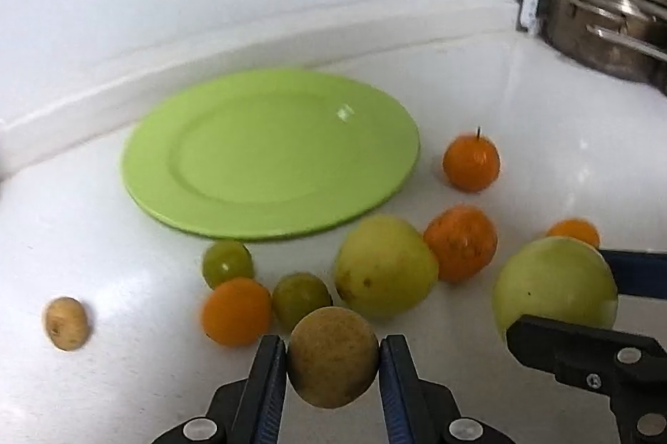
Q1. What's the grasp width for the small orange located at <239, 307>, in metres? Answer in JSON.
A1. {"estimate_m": 0.034}

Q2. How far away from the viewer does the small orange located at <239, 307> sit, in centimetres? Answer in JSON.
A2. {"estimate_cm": 19.8}

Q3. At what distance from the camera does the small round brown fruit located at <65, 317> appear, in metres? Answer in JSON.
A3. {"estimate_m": 0.192}

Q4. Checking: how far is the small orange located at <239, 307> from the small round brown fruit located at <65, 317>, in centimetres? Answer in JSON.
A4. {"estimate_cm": 9.4}

